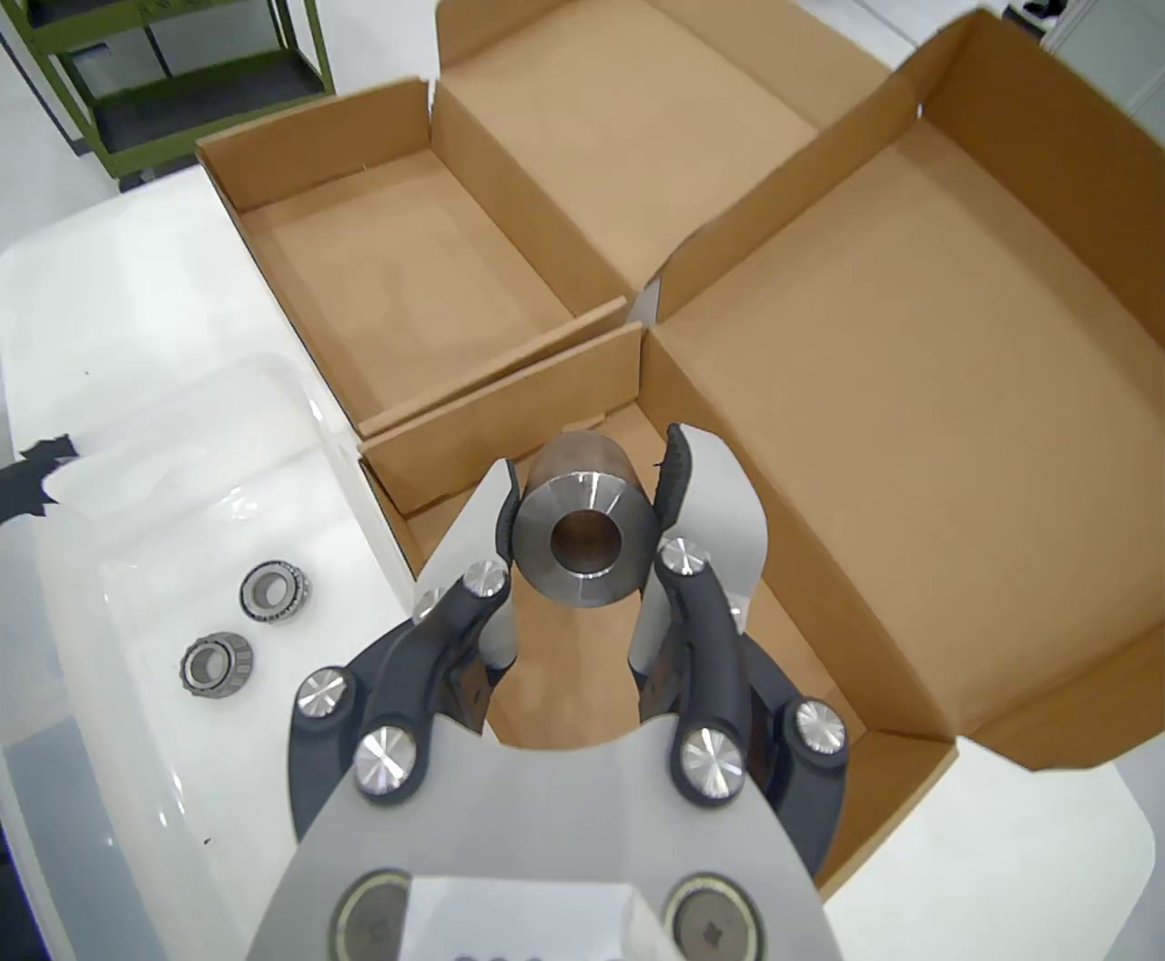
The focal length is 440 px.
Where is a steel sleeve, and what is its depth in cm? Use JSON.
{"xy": [582, 547], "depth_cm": 11.1}
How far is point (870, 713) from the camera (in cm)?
26.4
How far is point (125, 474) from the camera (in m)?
0.293
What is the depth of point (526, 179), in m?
0.351
